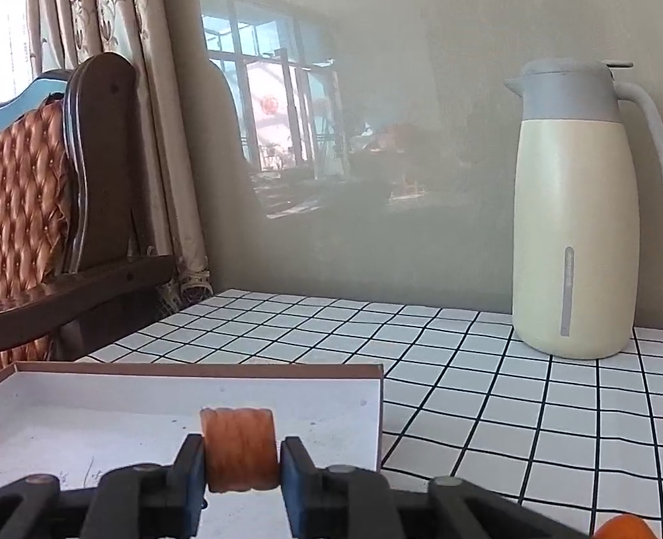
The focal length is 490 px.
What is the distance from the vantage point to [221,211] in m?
0.75

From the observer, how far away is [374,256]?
0.65 metres

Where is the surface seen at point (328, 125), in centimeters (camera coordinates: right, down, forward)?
(0.0, -19.1, 63.8)

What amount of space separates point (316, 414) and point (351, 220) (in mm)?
358

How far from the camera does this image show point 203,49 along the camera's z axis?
27.39 inches

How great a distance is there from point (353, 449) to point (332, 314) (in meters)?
0.29

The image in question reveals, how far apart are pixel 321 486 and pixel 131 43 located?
77.5cm

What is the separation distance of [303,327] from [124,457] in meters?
0.28

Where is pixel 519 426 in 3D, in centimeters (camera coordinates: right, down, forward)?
(13.9, 10.7, 32.5)

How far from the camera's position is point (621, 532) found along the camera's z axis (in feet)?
0.55

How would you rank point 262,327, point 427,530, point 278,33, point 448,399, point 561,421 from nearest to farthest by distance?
point 427,530 < point 561,421 < point 448,399 < point 262,327 < point 278,33

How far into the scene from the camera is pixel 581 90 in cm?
37.3

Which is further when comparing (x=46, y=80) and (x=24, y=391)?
(x=46, y=80)

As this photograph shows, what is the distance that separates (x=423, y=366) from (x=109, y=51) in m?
0.69

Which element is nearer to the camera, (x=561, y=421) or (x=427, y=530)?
(x=427, y=530)

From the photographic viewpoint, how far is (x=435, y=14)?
0.53 meters

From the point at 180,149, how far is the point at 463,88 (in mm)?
426

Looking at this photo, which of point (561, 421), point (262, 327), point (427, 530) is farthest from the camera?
point (262, 327)

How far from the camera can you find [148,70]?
2.255 ft

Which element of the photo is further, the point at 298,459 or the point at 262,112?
the point at 262,112

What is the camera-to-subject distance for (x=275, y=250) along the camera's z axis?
722mm

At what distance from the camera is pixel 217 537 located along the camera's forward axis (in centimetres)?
23.2

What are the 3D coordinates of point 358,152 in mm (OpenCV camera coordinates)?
(38, -151, 627)
